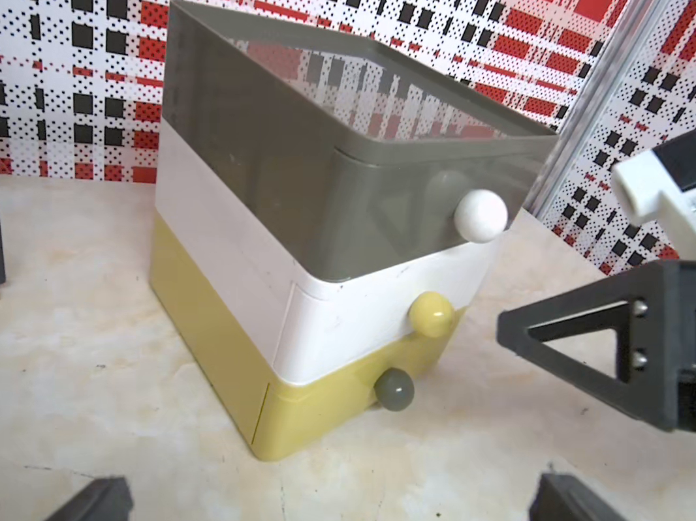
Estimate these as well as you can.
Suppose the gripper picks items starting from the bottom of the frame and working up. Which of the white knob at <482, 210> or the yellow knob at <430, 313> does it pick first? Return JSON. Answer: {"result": "the yellow knob"}
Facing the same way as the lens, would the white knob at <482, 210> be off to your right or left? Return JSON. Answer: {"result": "right"}
